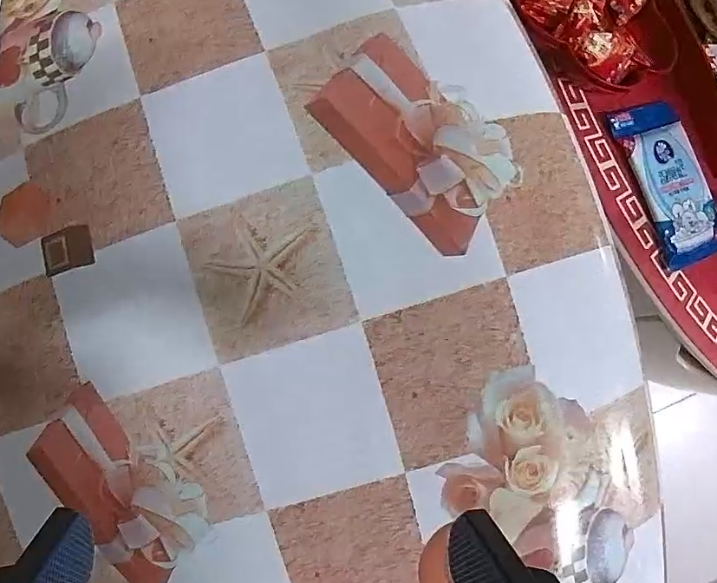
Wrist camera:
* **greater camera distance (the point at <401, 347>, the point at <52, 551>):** The point at <401, 347>.
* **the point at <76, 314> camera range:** 0.209 metres.
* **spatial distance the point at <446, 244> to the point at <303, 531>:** 0.133 metres.
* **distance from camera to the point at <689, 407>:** 0.783 metres.
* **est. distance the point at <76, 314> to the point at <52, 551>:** 0.152 metres.
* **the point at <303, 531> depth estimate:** 0.208 metres.
